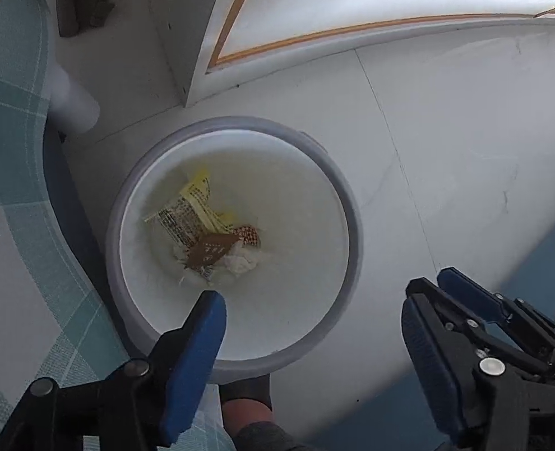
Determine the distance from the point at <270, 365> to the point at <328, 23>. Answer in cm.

roughly 35 centimetres

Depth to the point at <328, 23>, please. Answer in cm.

Around 33 centimetres.

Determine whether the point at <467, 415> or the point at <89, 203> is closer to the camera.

The point at <467, 415> is the nearer one.

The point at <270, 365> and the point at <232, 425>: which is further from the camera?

The point at <232, 425> is the farther one.

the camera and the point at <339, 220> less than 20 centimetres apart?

no

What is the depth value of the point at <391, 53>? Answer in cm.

54 centimetres, roughly.

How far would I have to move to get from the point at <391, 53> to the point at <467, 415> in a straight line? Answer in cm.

~62 centimetres

